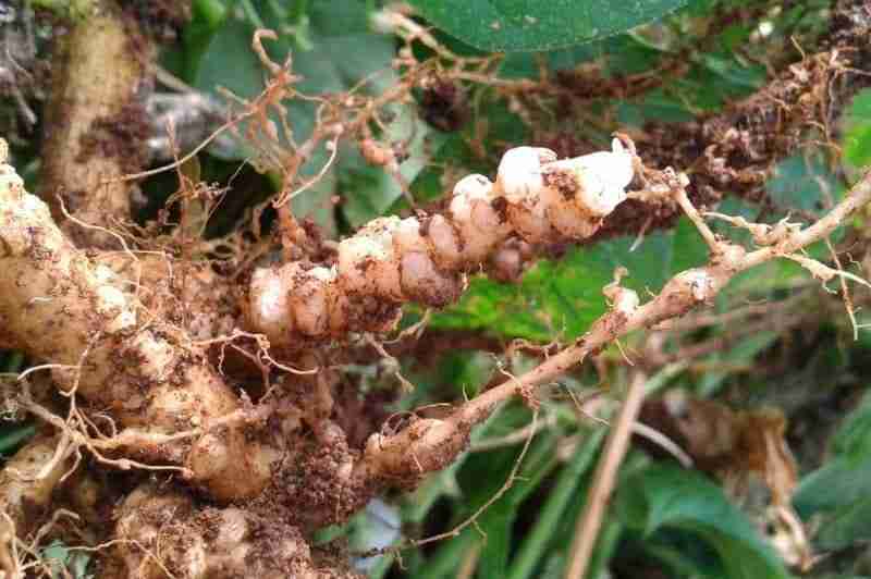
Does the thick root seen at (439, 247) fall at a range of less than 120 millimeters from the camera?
no

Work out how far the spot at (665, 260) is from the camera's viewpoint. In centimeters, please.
The spot at (665, 260) lies at roughly 41 centimeters from the camera.

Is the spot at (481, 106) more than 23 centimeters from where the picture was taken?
yes

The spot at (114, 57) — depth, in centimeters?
The spot at (114, 57) sits 37 centimeters from the camera.

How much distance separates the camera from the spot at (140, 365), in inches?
From where the picture was taken, the spot at (140, 365) is about 12 inches away.

